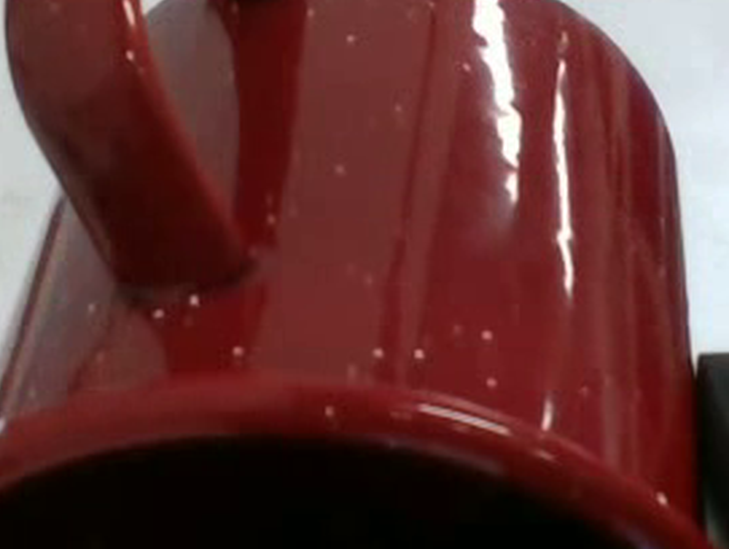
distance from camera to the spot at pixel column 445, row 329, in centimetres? 14.4
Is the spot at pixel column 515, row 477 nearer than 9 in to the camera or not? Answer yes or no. Yes
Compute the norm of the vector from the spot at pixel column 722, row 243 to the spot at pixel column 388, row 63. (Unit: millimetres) 380
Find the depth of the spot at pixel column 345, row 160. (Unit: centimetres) 16.2
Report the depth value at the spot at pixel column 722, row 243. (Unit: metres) 0.539
